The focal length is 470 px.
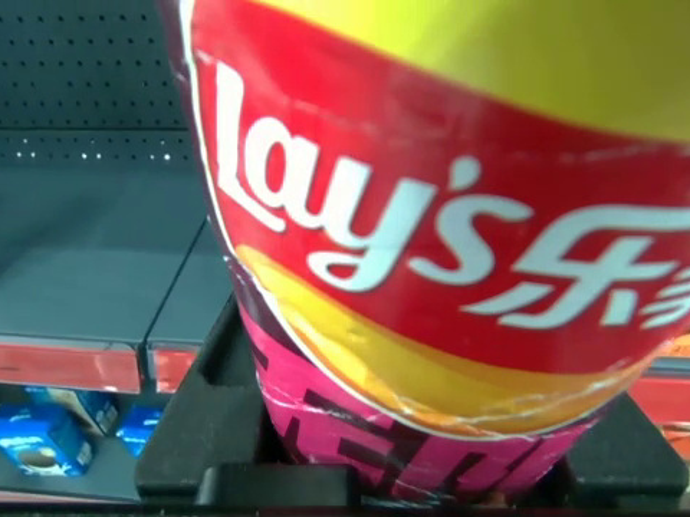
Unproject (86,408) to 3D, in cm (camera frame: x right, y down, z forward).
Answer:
(-40.2, 23.4, 73.3)

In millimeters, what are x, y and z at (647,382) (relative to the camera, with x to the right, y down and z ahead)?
(245, 101, 379)

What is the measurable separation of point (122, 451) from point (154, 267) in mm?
432

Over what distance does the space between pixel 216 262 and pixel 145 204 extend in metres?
0.15

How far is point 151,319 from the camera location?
0.45m

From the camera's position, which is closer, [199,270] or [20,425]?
[199,270]

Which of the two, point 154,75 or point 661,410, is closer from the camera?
point 661,410

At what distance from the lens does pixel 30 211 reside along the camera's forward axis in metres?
0.57

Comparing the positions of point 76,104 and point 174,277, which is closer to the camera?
point 174,277

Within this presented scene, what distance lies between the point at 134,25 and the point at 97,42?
0.06 m

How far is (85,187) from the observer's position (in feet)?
1.98

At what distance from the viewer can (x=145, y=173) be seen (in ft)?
2.02

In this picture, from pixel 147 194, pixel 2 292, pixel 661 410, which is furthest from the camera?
pixel 147 194

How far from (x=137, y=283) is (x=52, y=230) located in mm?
155

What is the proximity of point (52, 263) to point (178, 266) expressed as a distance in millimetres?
141

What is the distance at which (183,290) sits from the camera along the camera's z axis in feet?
1.54

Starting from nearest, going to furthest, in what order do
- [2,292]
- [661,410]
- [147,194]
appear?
[661,410]
[2,292]
[147,194]

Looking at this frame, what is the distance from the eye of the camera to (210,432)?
7.6 cm

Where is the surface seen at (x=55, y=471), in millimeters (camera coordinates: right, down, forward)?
(-448, 330, 728)

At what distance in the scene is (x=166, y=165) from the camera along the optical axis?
0.63m

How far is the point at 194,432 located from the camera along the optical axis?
0.248 ft

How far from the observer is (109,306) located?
1.513ft

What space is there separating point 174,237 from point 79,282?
0.342ft
